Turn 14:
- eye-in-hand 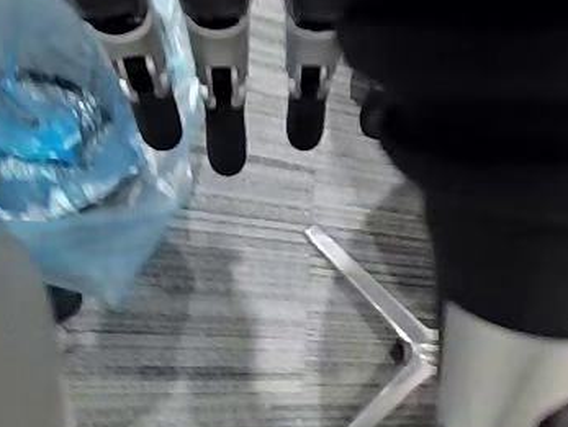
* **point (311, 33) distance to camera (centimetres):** 14.4
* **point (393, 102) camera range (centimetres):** 6.1
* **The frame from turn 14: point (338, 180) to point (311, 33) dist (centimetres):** 57.7
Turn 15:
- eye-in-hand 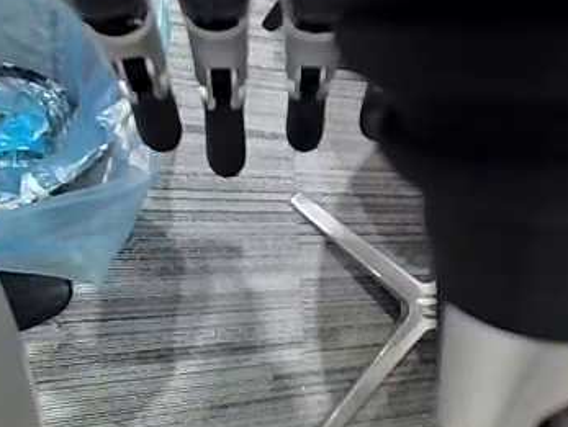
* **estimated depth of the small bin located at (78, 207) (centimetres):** 31.3
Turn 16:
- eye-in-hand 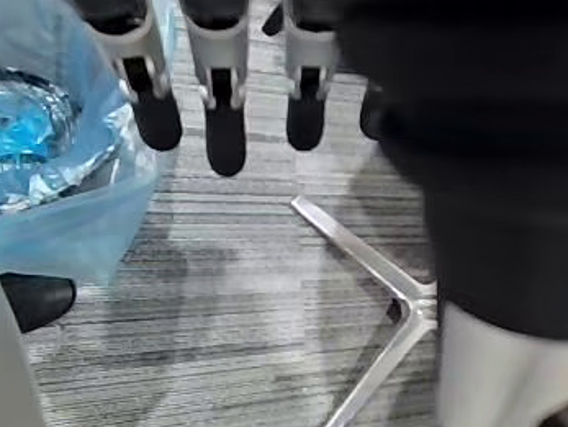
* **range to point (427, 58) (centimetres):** 5.1
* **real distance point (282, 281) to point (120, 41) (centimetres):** 55.3
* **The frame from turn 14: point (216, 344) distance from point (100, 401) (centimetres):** 14.8
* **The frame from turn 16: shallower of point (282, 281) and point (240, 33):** point (240, 33)
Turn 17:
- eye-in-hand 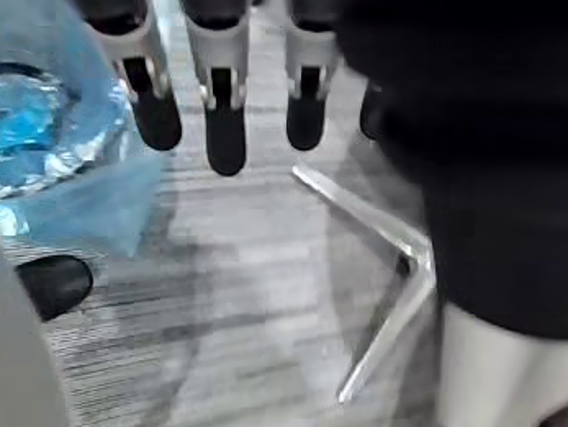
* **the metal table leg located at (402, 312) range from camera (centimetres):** 68.8
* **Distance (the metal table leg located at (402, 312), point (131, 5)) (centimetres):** 63.1
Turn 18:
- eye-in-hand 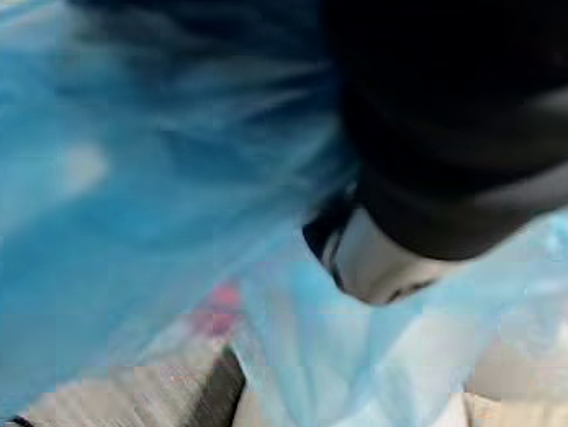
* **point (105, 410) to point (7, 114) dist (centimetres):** 83.3
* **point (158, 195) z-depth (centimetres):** 10.7
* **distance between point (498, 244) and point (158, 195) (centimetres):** 6.8
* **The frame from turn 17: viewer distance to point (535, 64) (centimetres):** 4.8
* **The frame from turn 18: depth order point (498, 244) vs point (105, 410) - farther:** point (105, 410)
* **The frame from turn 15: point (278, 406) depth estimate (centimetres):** 63.0
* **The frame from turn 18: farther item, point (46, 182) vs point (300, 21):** point (46, 182)
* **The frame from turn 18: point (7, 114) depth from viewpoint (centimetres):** 10.9
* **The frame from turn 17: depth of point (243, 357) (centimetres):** 62.5
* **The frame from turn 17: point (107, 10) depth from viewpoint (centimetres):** 11.9
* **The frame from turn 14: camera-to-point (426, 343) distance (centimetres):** 67.1
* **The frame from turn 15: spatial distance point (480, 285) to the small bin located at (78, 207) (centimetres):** 29.7
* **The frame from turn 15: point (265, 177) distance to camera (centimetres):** 67.4
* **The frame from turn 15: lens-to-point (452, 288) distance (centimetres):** 6.4
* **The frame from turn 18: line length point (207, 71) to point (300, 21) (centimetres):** 2.1
